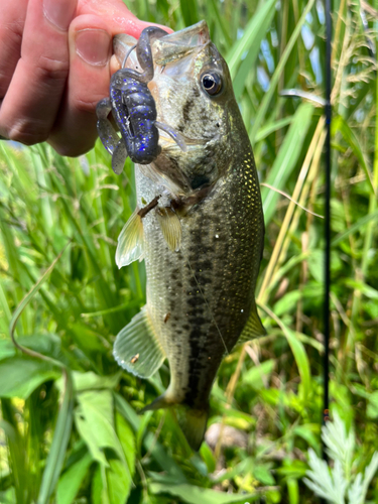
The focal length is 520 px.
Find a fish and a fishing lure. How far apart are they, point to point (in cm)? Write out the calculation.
Fish: at (193, 227), depth ≈ 23.2 cm
Fishing lure: at (134, 110), depth ≈ 19.5 cm
Difference in the image plane ≈ 4.8 cm
Depth difference = 23.2 − 19.5 = 3.7 cm
Total distance = √(difference in the image plane² + depth difference²) = √(4.8² + 3.7²) = 6.1 cm
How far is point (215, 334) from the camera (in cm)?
25.0
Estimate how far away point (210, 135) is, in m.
0.230
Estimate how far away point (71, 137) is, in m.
0.262
